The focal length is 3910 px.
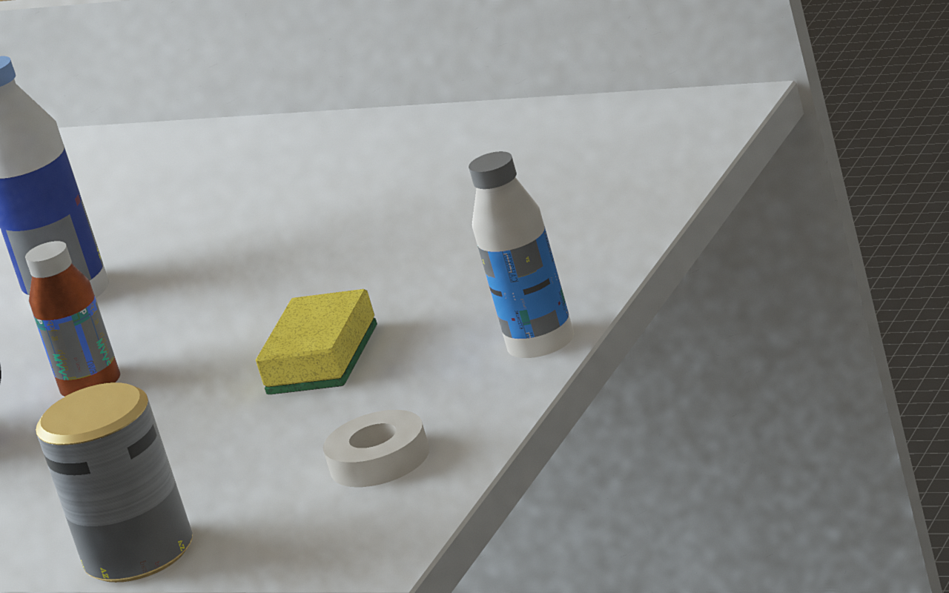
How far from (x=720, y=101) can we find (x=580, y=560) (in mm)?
494

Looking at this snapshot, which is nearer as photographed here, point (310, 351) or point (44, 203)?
point (310, 351)

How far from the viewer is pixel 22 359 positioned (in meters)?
2.859

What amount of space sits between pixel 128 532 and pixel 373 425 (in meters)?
0.188

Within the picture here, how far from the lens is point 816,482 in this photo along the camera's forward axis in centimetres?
313.2

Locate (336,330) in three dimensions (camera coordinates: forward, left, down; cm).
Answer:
(269.4, 9.5, 2.3)

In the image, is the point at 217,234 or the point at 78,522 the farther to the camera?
the point at 217,234

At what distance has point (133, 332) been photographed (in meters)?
2.852

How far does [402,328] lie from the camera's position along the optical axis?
274.0cm

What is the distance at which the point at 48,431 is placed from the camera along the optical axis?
2.474 meters

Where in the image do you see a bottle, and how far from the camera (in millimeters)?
(517, 260), 2613 millimeters

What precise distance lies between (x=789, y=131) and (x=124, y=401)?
674mm

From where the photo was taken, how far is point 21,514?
2.631 metres

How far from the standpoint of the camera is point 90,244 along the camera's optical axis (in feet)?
9.577

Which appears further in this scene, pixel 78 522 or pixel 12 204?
pixel 12 204

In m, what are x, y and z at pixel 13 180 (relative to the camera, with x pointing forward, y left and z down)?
(2.874, 0.339, -0.085)

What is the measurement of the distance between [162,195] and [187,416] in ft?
1.343

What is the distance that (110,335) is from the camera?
2.858m
